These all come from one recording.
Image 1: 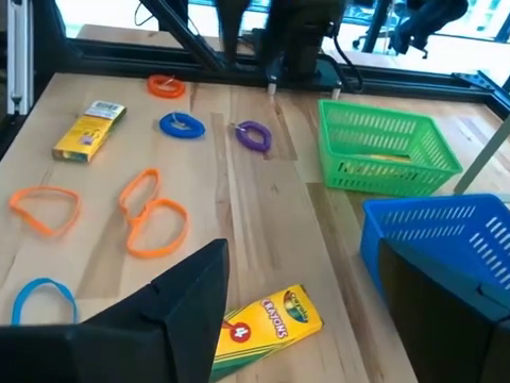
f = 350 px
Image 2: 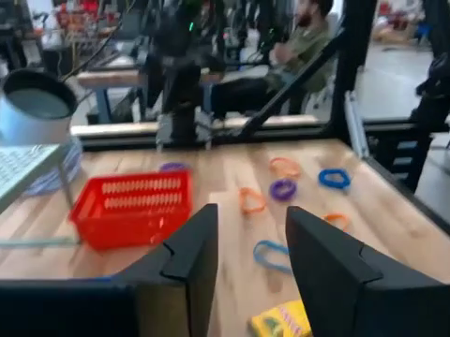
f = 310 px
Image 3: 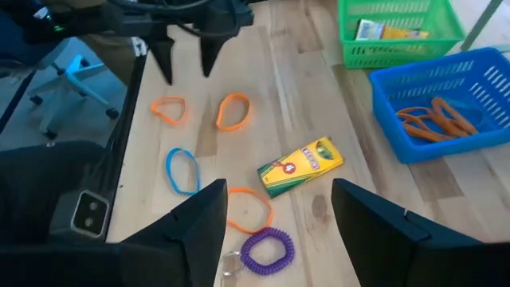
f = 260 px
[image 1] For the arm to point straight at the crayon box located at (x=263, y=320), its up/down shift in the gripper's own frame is 0.13 m down.
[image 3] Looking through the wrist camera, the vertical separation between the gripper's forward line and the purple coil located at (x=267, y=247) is 0.14 m down.
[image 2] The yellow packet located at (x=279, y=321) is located 0.22 m from the end effector's fingertips.
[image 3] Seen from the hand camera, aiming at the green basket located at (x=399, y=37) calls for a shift up.
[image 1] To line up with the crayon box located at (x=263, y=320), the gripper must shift left.
